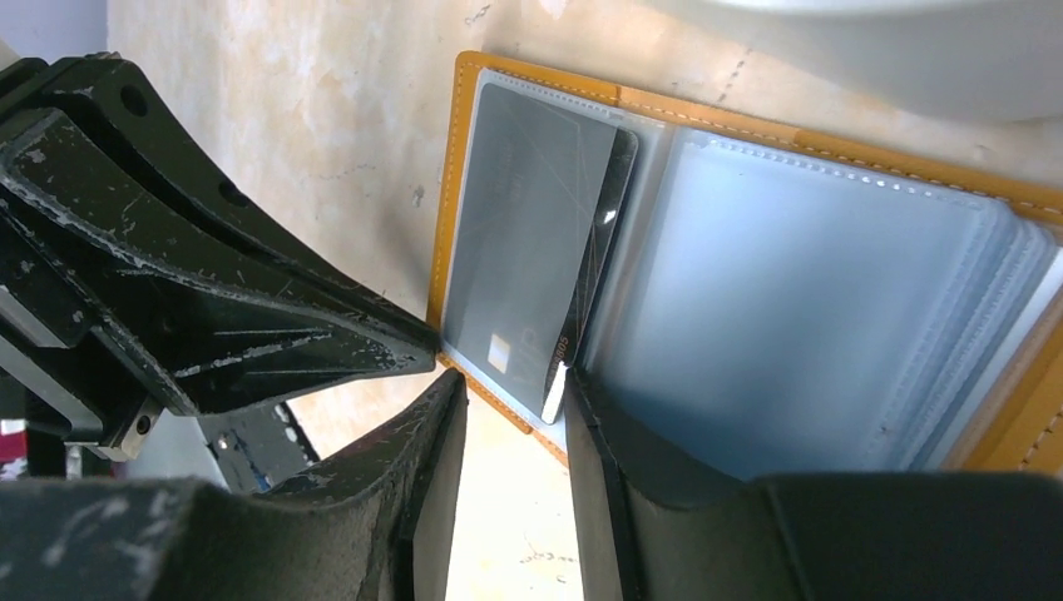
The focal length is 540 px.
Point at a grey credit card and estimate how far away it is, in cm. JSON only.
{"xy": [552, 159], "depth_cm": 14.4}
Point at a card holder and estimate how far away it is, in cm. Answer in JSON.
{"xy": [987, 447], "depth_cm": 8.6}
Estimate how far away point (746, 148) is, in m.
0.108
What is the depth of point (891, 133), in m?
0.097
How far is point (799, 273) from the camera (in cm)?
10.3
